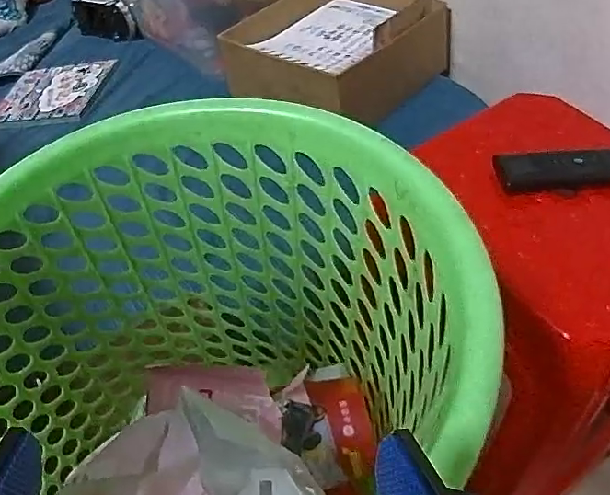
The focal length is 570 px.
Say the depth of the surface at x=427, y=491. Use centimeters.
I'd estimate 9.3 cm.
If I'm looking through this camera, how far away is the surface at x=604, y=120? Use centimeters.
The camera is 61.5 cm from the surface at x=604, y=120.
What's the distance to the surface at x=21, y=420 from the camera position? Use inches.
The depth is 11.3 in.
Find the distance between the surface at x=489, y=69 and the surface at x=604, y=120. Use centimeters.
Straight line: 18.5 cm.
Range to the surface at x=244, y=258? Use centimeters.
It's roughly 35.4 cm from the lens.
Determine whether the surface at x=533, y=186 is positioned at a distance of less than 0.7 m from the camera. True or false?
True
